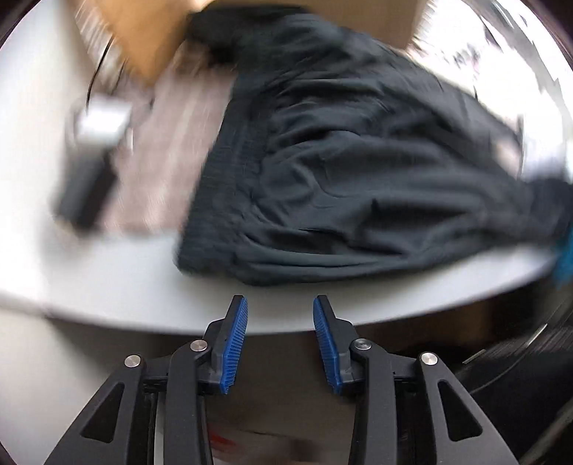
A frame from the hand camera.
1. Checking: how far is point column 184, row 129 from my camera right now? Tell me briefly.
21.3 centimeters.
2. Depth-wise, which is further back, point column 341, row 307 or point column 220, row 58? Tell me briefly.
Farther: point column 220, row 58
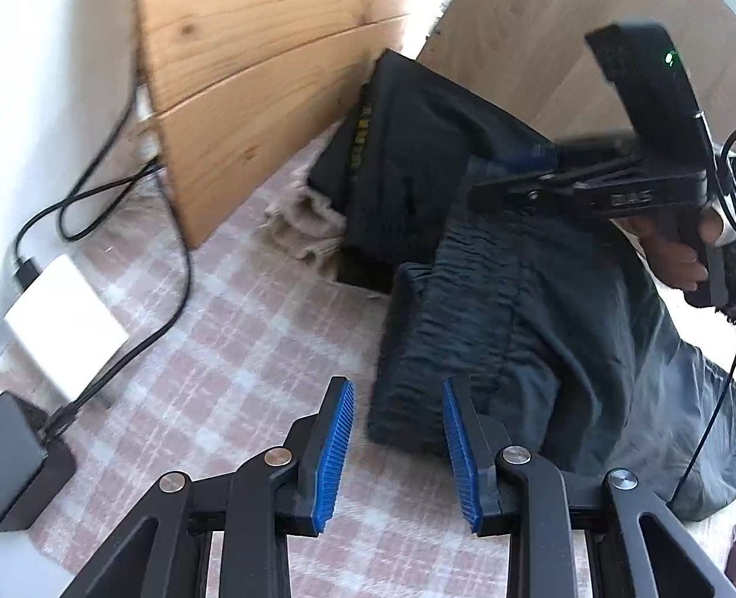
3. Checking: how far is point column 549, row 59 from my camera right now? Tell me briefly.
32.4 centimeters.
4. Depth-wise, which is further back, point column 231, row 10 or point column 395, row 531? Tell me briefly.
Farther: point column 395, row 531
